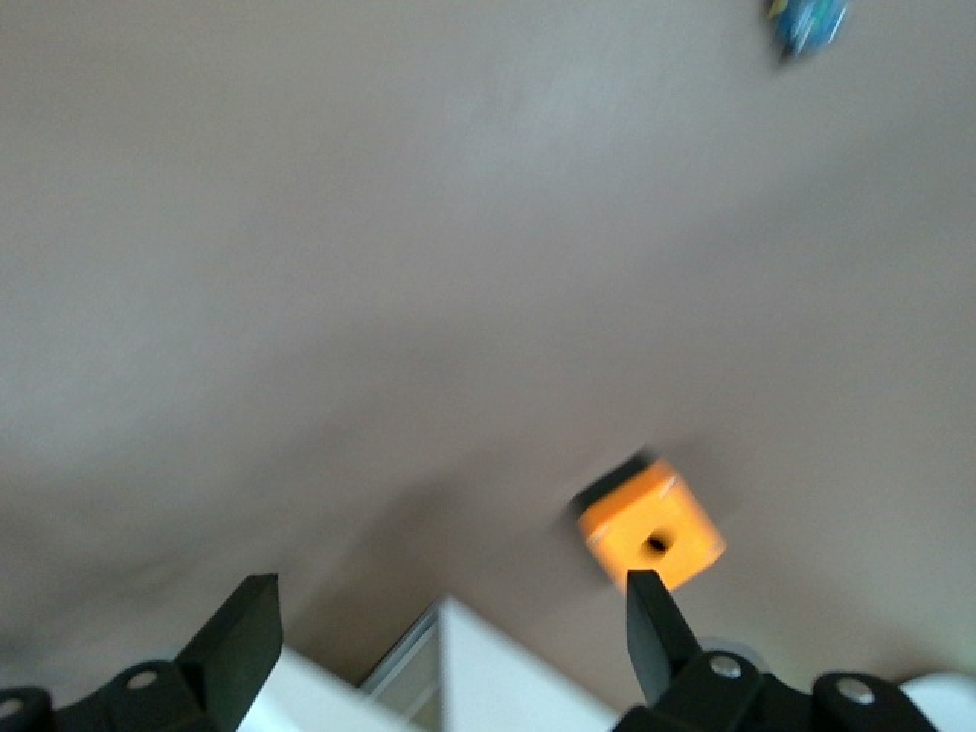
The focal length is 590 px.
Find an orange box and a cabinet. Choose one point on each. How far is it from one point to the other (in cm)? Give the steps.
Orange box: pixel (651, 526), depth ≈ 43.2 cm
Cabinet: pixel (504, 687), depth ≈ 43.8 cm
Offset in the image plane ≈ 16.3 cm
Depth offset = 43.8 - 43.2 = 0.6 cm
Total distance = sqrt(offset in the image plane^2 + depth offset^2) = sqrt(16.3^2 + 0.6^2) = 16.3 cm
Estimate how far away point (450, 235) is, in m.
0.435
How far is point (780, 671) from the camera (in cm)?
54.7
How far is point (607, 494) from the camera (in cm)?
46.4
